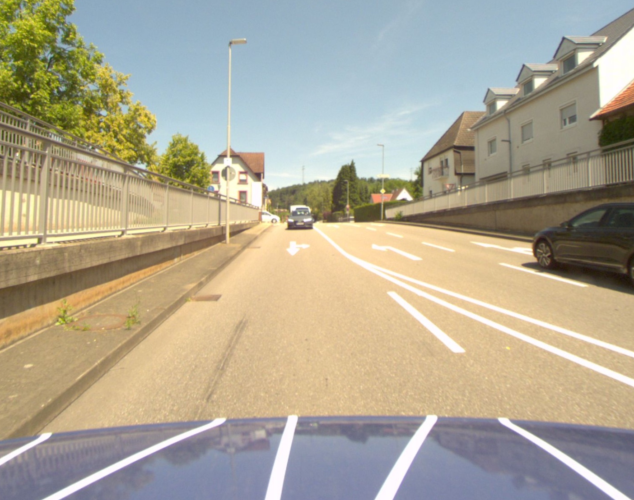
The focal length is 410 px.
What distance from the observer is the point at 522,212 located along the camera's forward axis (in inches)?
703

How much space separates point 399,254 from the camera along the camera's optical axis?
1363cm

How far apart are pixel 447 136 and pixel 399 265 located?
119ft

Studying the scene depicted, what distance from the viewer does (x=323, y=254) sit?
14.4 meters

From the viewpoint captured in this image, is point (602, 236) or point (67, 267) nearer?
point (67, 267)

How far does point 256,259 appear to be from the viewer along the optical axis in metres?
13.4

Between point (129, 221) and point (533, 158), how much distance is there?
2744 cm

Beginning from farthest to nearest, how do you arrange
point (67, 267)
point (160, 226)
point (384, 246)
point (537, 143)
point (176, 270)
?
point (537, 143)
point (384, 246)
point (176, 270)
point (160, 226)
point (67, 267)

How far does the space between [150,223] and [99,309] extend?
2.80m

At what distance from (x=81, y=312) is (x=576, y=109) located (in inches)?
1064

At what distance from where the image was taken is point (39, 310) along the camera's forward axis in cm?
463

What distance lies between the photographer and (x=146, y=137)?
25.9 meters

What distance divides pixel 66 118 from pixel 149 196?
40.5 ft

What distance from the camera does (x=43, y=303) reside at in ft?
15.4

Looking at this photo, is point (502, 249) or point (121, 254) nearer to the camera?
point (121, 254)

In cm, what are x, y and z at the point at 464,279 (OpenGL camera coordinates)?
(311, -59, -910)

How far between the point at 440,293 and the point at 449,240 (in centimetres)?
1096

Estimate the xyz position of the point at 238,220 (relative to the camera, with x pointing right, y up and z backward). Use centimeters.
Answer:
(-435, 164, -2199)

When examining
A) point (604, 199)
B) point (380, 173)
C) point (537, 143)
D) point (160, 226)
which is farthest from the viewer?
point (380, 173)

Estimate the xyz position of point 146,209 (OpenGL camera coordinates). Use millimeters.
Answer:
(-3523, 837, -8168)

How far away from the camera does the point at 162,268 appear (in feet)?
29.7

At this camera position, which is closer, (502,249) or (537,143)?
(502,249)

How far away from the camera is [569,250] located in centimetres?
874
